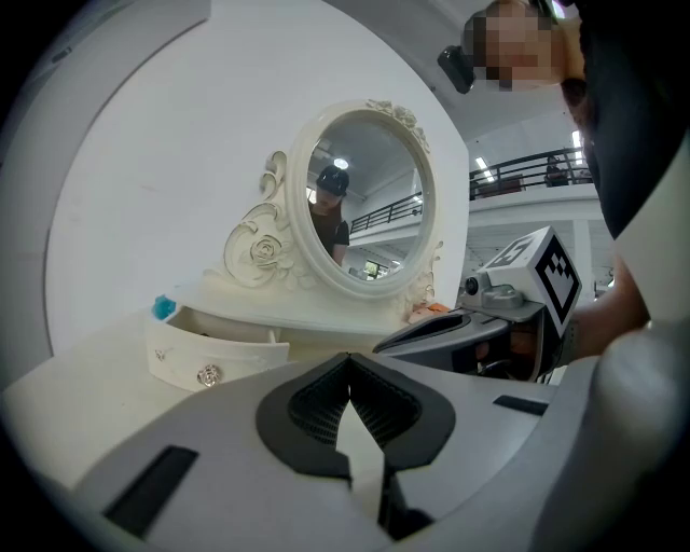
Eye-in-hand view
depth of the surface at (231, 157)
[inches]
10.7 in
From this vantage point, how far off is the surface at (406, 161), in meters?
0.551 m
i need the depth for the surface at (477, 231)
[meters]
2.633 m
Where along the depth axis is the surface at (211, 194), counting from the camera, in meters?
0.266 m
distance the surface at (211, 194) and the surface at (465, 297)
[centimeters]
47.2 cm
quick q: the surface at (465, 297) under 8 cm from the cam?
Nope
